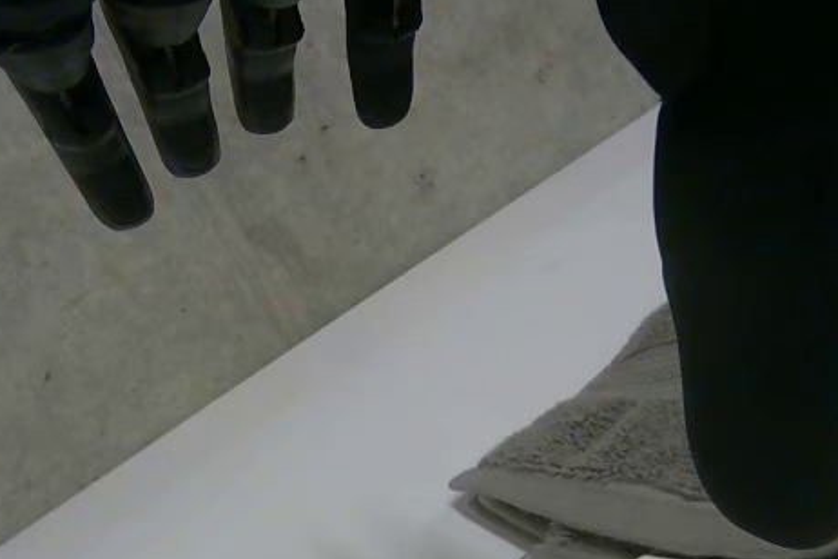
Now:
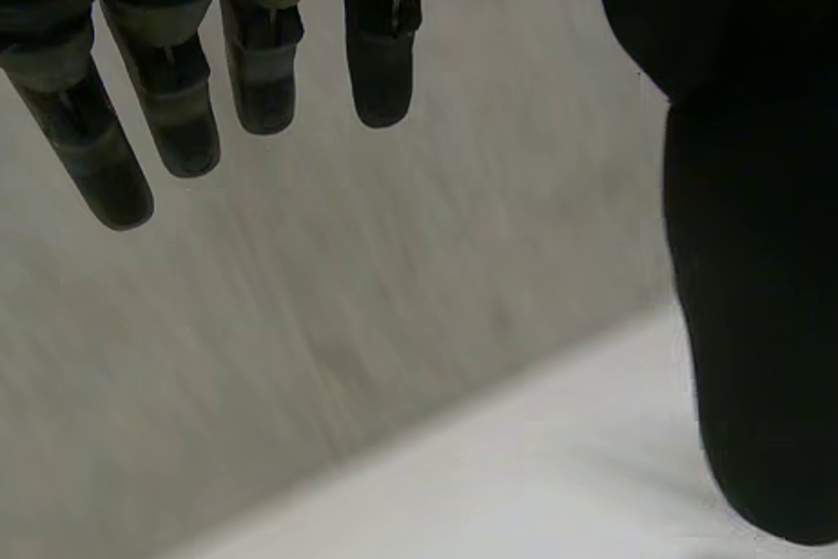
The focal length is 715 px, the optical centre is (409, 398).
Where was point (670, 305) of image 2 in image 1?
[586, 156]
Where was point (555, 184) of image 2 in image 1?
[460, 39]
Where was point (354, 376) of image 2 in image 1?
[286, 249]
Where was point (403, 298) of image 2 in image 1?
[324, 166]
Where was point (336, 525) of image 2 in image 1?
[289, 380]
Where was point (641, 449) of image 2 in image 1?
[572, 255]
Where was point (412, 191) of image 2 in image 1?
[318, 54]
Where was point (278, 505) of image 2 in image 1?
[229, 383]
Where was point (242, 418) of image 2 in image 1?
[179, 300]
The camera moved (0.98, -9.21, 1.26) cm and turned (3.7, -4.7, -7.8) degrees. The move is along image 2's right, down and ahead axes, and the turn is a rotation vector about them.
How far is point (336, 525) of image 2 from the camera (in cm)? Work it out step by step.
Same point in image 1: (289, 380)
Lens distortion: small
Corrected for the turn = (289, 380) rotated by (-3.7, 4.7, 7.8) degrees = (349, 414)
Disparity in y = 414 − 525 = -111 px
Pixels from centre = 414 − 398 = 16 px
Depth = (focal length × move down − pixels from centre × move ahead) / disparity = (715 × (-9.21) − 16 × 1.26) / (-111) = (-6585.15 − 20.16) / (-111) = -6605.31 / (-111) = 59.5 cm
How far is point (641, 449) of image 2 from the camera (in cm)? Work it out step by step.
Same point in image 1: (572, 255)
Lens distortion: small
Corrected for the turn = (572, 255) rotated by (-3.7, 4.7, 7.8) degrees = (648, 327)
Disparity in y = 327 − 449 = -122 px
Pixels from centre = 327 − 398 = -71 px
Depth = (focal length × move down − pixels from centre × move ahead) / disparity = (715 × (-9.21) − (-71) × 1.26) / (-122) = (-6585.15 − (-89.46)) / (-122) = -6495.69 / (-122) = 53.2 cm
